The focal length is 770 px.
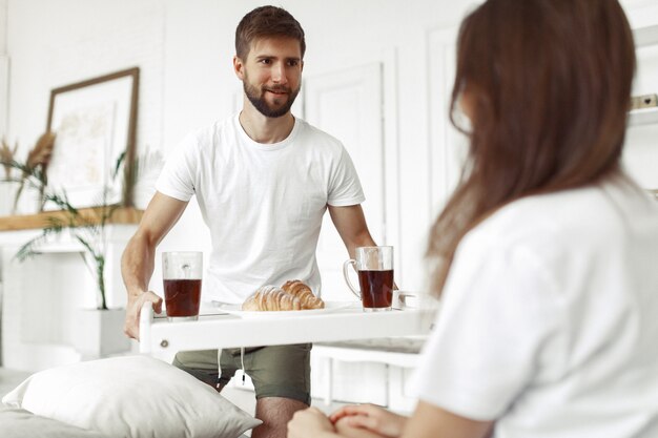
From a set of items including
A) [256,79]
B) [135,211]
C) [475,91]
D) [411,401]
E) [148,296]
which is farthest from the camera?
[135,211]

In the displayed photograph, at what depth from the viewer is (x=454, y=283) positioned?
0.68m

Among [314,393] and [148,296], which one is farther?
[314,393]

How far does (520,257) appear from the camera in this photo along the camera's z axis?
646mm

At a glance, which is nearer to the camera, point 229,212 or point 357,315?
point 357,315

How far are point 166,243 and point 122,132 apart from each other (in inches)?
36.7

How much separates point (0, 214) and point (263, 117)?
5.12 metres

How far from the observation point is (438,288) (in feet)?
2.73

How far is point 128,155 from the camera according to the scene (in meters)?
5.54

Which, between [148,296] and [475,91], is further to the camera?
[148,296]

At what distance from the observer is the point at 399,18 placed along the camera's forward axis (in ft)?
14.0

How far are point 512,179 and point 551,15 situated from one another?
0.16m

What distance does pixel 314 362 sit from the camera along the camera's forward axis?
14.9 feet

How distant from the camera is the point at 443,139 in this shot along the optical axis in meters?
4.07

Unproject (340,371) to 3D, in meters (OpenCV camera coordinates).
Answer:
(0.06, 0.88, 4.44)

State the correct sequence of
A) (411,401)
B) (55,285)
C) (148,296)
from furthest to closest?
(55,285) → (411,401) → (148,296)

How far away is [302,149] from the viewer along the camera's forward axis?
2.24 m

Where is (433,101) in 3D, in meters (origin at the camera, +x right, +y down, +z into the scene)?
(0.56, -0.63, 4.11)

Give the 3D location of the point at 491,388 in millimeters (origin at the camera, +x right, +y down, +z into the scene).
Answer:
(142, 148, 668)

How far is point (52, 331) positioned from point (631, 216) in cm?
605

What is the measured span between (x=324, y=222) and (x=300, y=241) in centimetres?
231

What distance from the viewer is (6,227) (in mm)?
5816

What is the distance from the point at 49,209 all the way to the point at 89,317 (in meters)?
1.44
